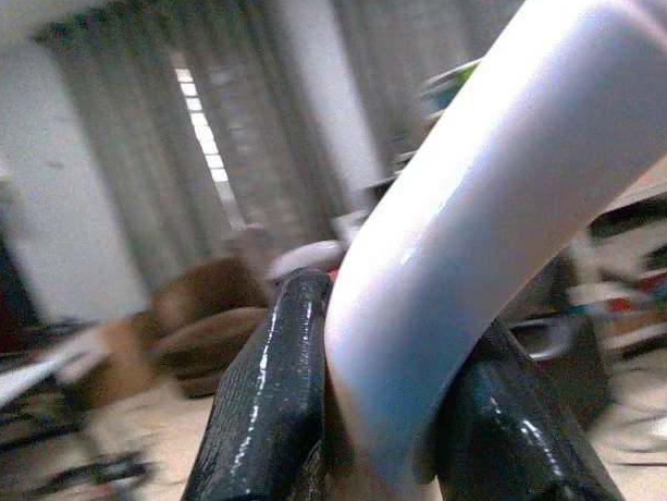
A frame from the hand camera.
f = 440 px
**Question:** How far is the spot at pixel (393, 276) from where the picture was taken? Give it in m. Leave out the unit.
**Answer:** 0.061

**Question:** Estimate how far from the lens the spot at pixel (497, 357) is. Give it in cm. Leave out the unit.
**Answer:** 6.2

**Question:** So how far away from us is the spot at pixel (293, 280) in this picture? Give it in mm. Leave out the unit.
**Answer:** 80

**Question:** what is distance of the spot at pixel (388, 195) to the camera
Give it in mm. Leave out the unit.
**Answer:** 68

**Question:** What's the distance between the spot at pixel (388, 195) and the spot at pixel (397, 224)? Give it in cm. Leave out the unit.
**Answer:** 0.8

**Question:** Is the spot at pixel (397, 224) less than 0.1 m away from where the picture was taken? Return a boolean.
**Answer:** True

